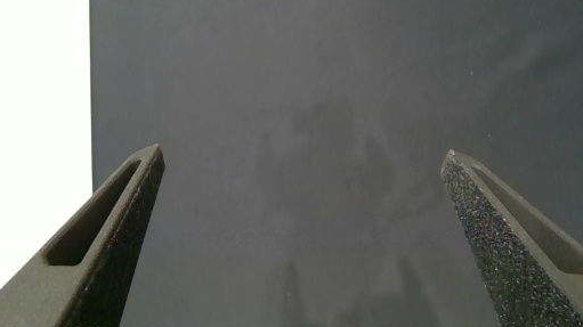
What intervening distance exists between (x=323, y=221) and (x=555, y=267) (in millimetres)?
276

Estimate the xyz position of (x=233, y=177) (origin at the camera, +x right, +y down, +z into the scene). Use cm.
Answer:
(-6.1, 1.4, 38.1)

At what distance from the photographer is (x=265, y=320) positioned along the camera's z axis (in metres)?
0.337

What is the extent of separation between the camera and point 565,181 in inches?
12.76

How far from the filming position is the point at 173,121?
0.408 m

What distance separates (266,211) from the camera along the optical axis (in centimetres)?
36.6

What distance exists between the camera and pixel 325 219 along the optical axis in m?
0.353

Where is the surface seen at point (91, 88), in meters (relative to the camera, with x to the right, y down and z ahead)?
(-0.243, -0.092, 0.437)

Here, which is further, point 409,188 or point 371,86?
point 371,86

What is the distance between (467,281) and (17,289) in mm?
327

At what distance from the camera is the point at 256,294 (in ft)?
1.133

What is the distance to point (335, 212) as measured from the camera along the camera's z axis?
1.158ft

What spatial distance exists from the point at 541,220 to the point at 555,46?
347 millimetres

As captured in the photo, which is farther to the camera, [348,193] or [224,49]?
[224,49]

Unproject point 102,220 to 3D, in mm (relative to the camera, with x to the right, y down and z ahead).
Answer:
(-47, 14, 89)

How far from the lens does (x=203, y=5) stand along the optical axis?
1.427 ft

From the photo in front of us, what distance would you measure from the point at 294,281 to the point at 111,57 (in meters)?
0.342

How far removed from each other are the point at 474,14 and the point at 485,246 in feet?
1.172

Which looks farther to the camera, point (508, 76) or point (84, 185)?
point (84, 185)

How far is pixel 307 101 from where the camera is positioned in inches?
15.39

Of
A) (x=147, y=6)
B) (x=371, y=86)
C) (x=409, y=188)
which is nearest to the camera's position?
(x=409, y=188)

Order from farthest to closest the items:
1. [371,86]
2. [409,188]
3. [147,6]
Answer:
[147,6]
[371,86]
[409,188]

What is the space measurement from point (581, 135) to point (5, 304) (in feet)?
1.340
